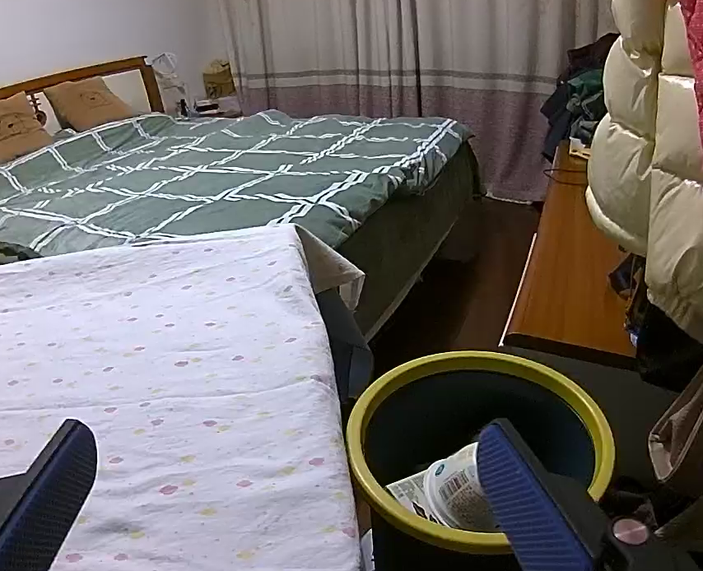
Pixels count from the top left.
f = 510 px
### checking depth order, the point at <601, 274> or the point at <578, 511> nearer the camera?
That's the point at <578, 511>.

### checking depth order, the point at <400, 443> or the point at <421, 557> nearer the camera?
That's the point at <421, 557>.

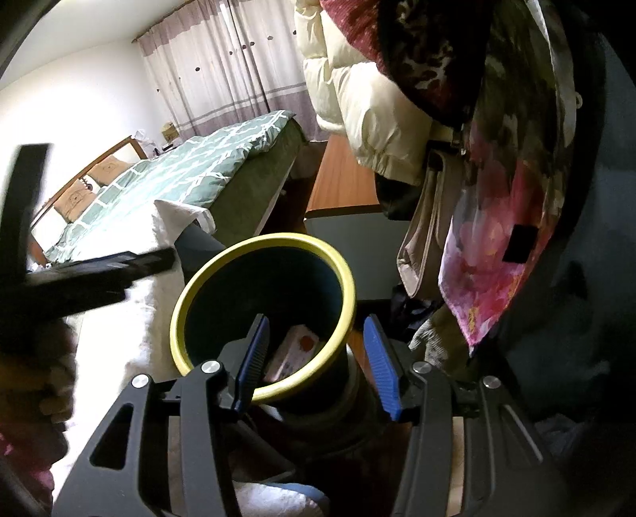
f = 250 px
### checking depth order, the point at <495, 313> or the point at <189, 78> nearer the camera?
That's the point at <495, 313>.

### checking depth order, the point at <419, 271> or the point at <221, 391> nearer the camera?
That's the point at <221, 391>.

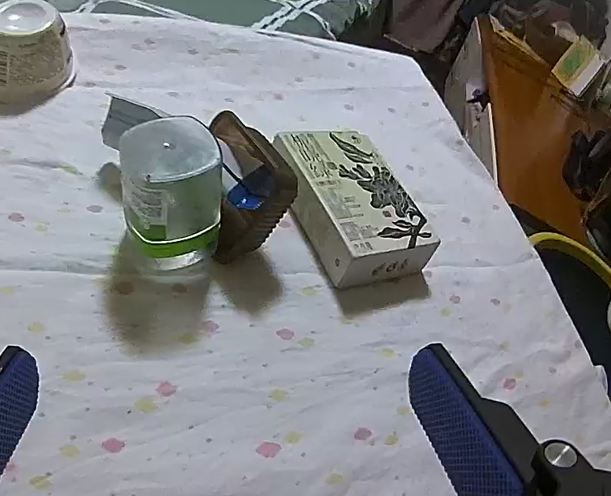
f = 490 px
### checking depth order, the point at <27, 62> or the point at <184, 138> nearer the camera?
That's the point at <184, 138>.

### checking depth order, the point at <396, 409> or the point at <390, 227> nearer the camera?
That's the point at <396, 409>.

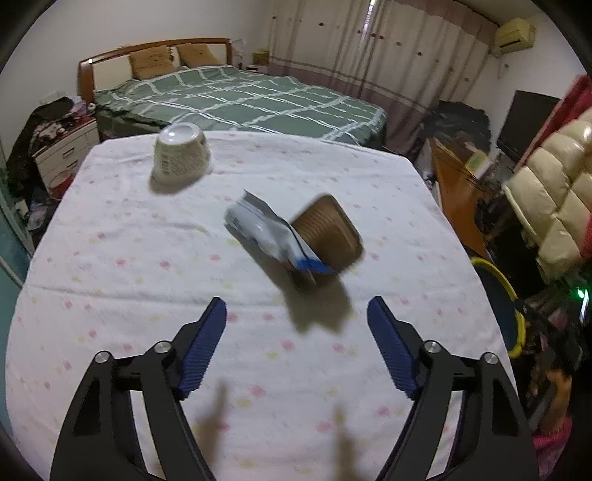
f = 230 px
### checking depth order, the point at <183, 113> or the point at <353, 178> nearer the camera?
That's the point at <353, 178>.

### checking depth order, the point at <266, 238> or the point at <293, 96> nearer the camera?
That's the point at <266, 238>.

